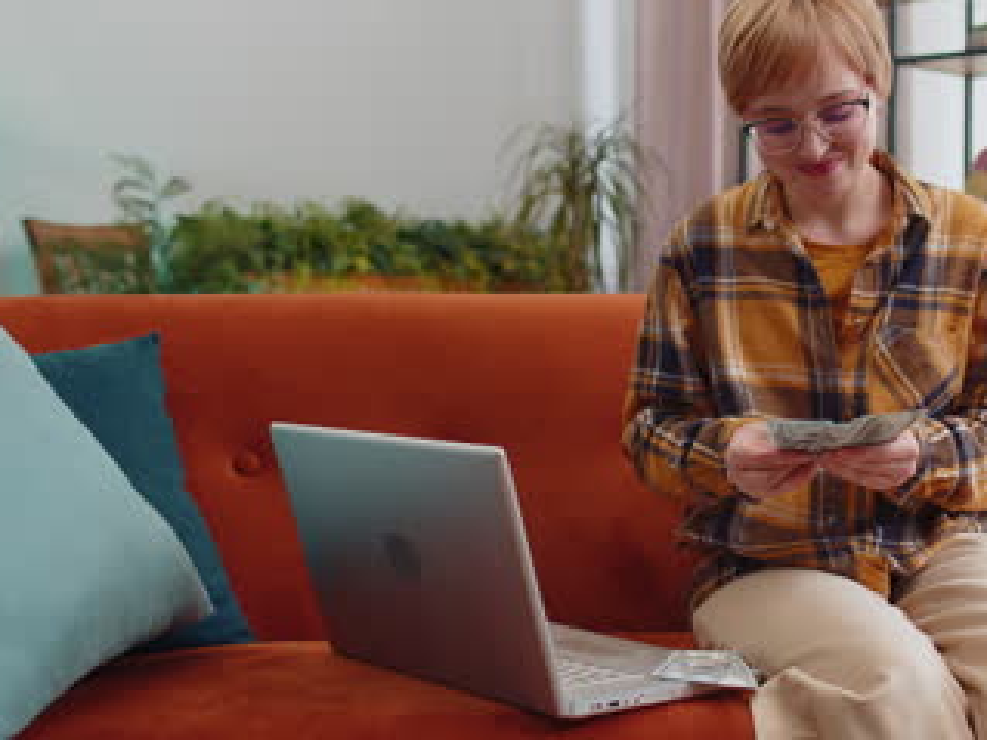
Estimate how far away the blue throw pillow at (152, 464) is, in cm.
162.4
